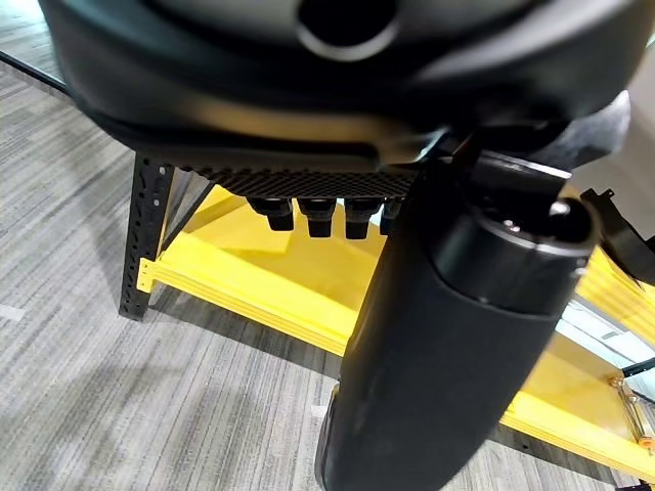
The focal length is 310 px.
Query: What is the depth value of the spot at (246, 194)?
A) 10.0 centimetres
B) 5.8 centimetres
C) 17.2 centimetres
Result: A) 10.0 centimetres
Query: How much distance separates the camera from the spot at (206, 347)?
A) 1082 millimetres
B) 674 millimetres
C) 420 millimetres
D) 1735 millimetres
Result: B) 674 millimetres
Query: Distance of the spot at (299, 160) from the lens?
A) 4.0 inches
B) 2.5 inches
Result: B) 2.5 inches
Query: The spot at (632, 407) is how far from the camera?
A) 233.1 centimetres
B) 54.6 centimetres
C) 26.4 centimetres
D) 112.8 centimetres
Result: D) 112.8 centimetres
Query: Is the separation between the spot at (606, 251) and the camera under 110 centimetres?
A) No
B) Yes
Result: B) Yes
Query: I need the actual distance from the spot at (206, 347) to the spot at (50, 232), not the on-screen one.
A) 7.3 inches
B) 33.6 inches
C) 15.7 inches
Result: C) 15.7 inches
